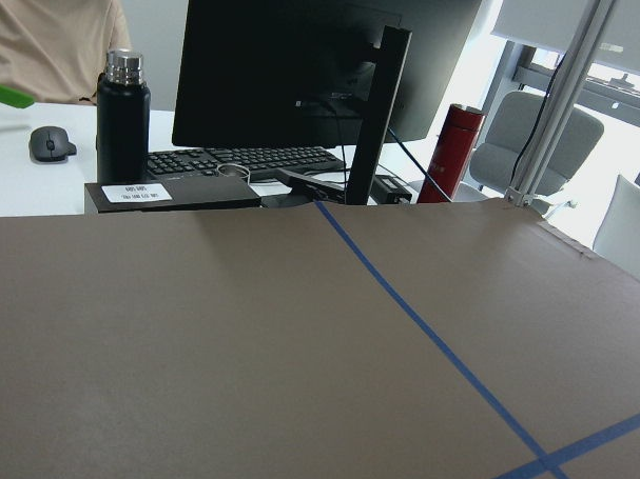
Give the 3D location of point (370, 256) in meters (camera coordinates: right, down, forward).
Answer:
(0.060, 0.020, 0.573)

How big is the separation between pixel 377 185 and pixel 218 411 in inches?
27.34

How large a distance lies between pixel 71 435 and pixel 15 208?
1.599 feet

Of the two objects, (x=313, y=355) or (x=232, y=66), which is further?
(x=232, y=66)

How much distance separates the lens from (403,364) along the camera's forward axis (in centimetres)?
42.3

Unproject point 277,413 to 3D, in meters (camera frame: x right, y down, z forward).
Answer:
(-0.030, 0.124, 0.349)

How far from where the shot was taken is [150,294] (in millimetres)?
429

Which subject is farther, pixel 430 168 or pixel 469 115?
pixel 430 168

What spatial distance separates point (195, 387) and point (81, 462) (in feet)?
0.283

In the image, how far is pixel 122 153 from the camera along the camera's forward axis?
680 mm

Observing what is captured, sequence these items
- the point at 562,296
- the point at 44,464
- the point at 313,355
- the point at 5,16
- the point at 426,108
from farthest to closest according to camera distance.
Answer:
the point at 5,16, the point at 426,108, the point at 562,296, the point at 313,355, the point at 44,464

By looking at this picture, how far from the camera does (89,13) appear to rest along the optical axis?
1.261m

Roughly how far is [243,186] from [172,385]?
1.398 ft

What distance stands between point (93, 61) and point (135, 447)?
1266 mm

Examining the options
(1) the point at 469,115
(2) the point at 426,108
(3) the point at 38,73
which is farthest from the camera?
(3) the point at 38,73

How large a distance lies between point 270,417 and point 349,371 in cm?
8.4

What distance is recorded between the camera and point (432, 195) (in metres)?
0.871

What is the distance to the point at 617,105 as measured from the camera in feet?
6.533

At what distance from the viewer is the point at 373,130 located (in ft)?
2.338

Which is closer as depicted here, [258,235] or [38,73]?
[258,235]

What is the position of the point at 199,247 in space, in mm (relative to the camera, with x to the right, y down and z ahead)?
(-126, 9, 508)

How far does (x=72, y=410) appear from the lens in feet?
1.031

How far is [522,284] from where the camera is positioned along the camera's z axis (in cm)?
59.5
